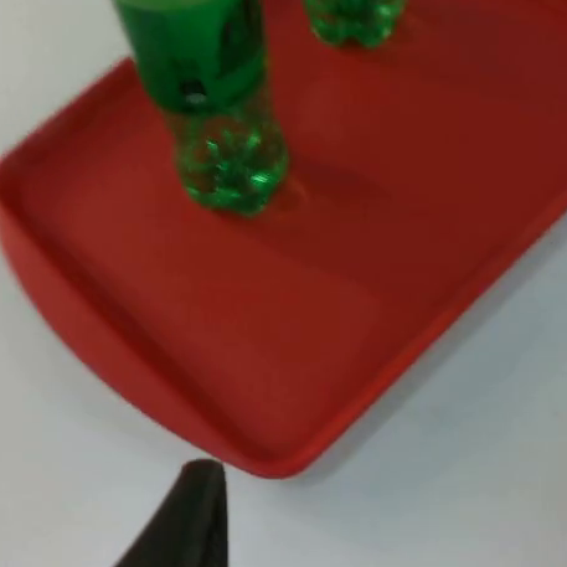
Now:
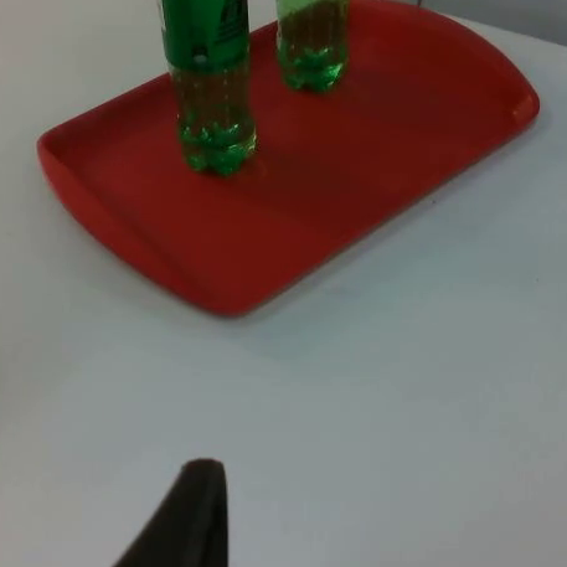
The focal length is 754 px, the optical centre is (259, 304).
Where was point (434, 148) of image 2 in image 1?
[550, 139]
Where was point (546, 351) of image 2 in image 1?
out of view
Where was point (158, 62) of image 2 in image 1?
hidden
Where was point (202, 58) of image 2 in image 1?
[199, 97]
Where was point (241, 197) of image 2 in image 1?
[276, 254]
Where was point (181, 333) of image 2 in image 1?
hidden
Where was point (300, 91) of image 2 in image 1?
[343, 48]
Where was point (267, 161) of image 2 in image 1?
[306, 184]
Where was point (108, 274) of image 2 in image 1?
[107, 403]
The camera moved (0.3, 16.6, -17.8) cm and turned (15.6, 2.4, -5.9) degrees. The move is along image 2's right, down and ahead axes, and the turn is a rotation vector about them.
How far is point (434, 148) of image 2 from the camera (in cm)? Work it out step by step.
Same point in image 1: (550, 139)
Lens distortion: small
Corrected for the turn = (550, 139) rotated by (-15.6, -2.4, 5.9) degrees = (514, 376)
Disparity in y = 376 − 148 = 228 px
Pixels from centre = 376 − 304 = 72 px
Depth = (focal length × move down − pixels from centre × move ahead) ÷ disparity = (754 × 16.6 − 72 × (-17.8)) ÷ 228 = (12516.4 − (-1281.6)) ÷ 228 = 13798 ÷ 228 = 60.5 cm
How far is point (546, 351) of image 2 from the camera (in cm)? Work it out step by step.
Same point in image 1: out of view, so can't triangulate
Depth ≈ 47.5 cm
